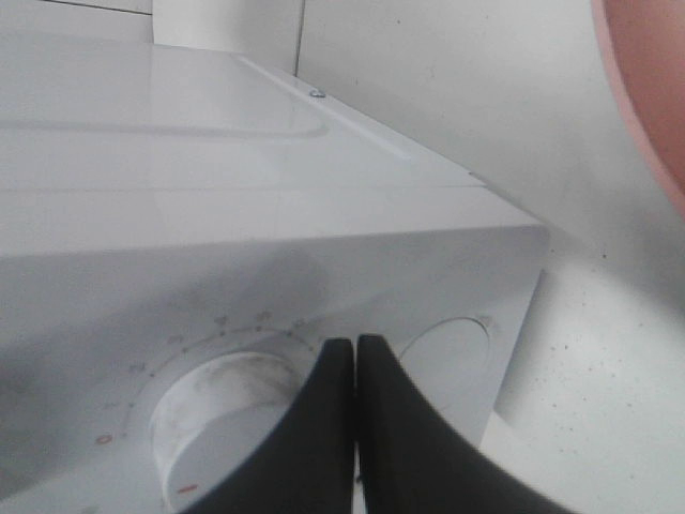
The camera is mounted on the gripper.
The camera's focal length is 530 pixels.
[request] What's the z-distance of the knob from the camera? A rough figure will do. Tell me briefly. Don't guess: give n/a if it isn't shown.
[reply] About 0.10 meters.
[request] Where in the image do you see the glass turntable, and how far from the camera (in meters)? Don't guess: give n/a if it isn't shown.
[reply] n/a
